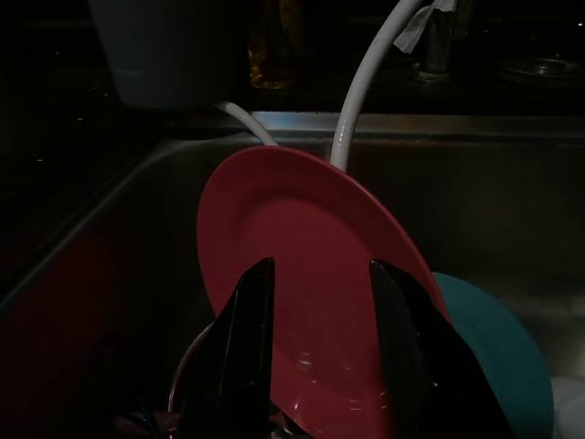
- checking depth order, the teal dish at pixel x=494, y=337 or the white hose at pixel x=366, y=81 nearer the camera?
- the white hose
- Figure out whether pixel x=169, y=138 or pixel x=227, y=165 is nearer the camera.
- pixel x=227, y=165
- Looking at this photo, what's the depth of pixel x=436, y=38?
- about 321 millimetres
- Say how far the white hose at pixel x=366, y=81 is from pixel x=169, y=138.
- about 198 millimetres
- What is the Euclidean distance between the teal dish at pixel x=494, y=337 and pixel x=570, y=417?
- about 70 millimetres
